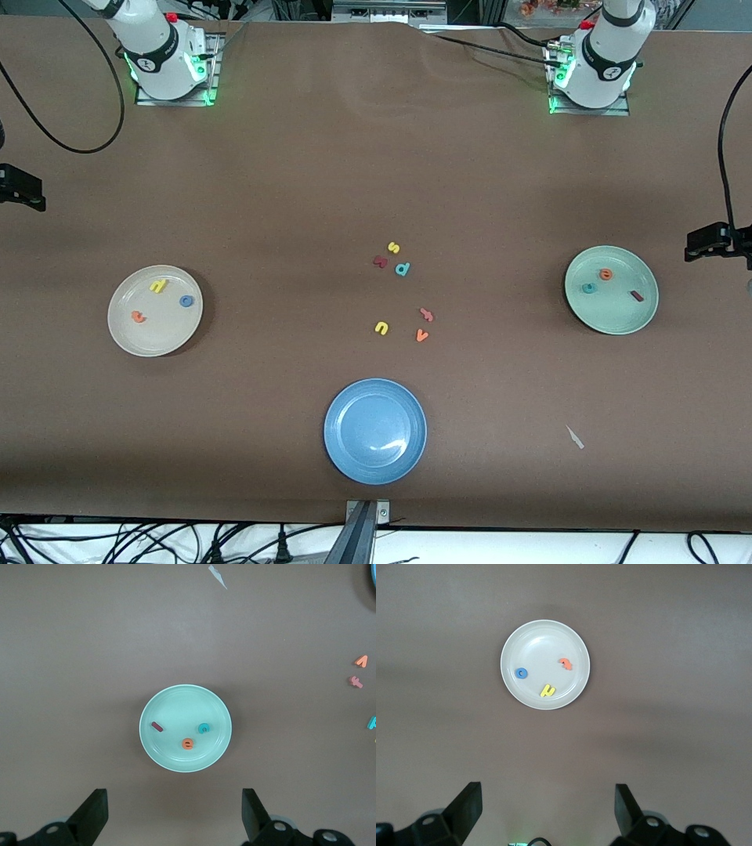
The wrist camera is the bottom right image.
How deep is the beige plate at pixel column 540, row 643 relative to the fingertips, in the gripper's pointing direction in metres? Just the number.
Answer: 0.370
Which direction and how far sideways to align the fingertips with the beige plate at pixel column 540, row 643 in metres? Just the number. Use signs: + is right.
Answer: -0.041
